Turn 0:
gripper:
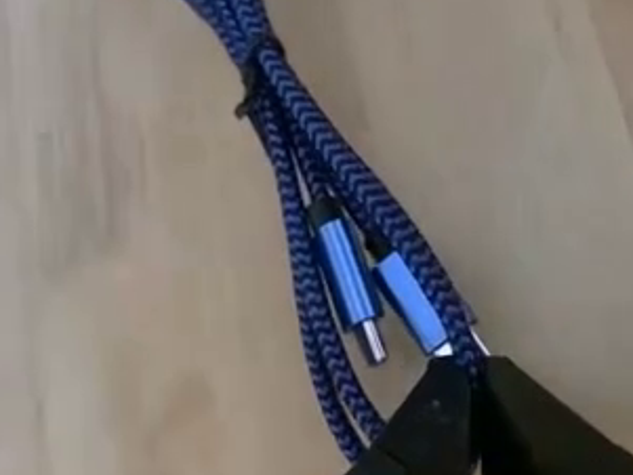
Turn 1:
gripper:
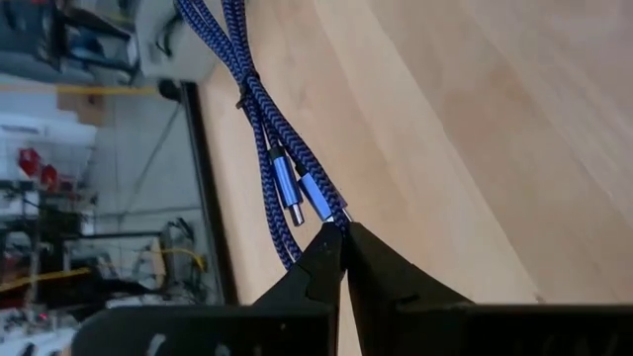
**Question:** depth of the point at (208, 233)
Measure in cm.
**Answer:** About 40.6 cm from the camera.

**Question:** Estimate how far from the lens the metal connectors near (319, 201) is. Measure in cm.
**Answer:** It's about 10.9 cm away.

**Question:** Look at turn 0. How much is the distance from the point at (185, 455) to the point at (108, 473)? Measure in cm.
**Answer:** Estimated: 2.0 cm.

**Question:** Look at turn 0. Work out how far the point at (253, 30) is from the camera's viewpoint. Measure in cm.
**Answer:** About 12.3 cm.

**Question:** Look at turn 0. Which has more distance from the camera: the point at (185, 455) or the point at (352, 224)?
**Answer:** The farther one is the point at (185, 455).

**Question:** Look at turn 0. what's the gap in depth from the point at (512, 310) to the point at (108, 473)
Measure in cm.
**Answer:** Just about 3.5 cm.

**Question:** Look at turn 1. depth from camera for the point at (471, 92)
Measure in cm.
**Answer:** 18.6 cm or so.

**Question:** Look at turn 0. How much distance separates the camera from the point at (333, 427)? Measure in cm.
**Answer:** Somewhere near 11.3 cm.

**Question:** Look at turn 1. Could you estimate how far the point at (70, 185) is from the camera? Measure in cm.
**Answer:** That's 502.1 cm.

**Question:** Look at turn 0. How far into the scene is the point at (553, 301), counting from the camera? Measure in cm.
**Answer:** About 11.0 cm from the camera.

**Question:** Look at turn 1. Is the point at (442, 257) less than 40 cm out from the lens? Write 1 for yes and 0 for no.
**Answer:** 1

